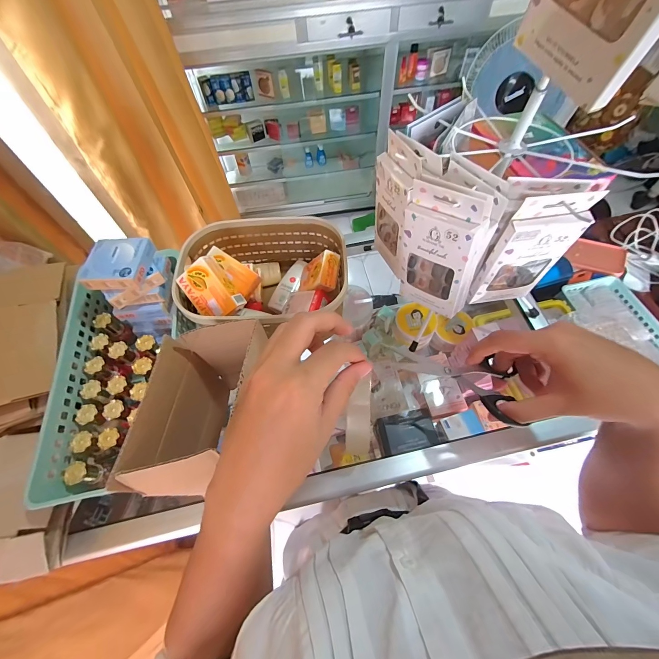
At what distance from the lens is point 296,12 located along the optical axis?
119.8 centimetres

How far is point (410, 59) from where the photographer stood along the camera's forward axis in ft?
4.653

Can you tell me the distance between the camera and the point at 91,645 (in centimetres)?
56.3

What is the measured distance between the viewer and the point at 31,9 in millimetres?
590

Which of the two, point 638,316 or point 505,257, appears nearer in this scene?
point 505,257

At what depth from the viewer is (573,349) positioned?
0.845 ft

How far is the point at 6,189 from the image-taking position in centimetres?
55.5

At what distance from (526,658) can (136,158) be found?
1.180m

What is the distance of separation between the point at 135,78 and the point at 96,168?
0.864ft

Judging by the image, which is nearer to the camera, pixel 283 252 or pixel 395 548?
pixel 395 548

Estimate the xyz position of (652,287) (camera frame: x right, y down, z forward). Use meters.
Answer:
(0.775, -0.101, 0.742)

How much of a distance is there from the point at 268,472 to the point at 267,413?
3.9cm

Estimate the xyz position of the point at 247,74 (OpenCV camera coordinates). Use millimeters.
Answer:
(-366, -1133, 1375)

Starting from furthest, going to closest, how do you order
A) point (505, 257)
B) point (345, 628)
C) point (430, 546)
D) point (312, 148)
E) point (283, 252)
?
point (312, 148), point (283, 252), point (505, 257), point (430, 546), point (345, 628)

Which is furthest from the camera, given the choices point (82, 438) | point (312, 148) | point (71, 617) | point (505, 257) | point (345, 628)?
point (312, 148)

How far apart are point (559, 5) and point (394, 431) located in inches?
18.82

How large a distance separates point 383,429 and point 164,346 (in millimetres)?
366

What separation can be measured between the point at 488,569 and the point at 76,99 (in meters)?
1.084

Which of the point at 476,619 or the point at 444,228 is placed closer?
the point at 476,619

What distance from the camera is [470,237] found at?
0.865ft

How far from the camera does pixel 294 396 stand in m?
0.192

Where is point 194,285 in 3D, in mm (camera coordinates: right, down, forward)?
(-165, -54, 379)

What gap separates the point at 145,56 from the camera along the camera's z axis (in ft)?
2.889
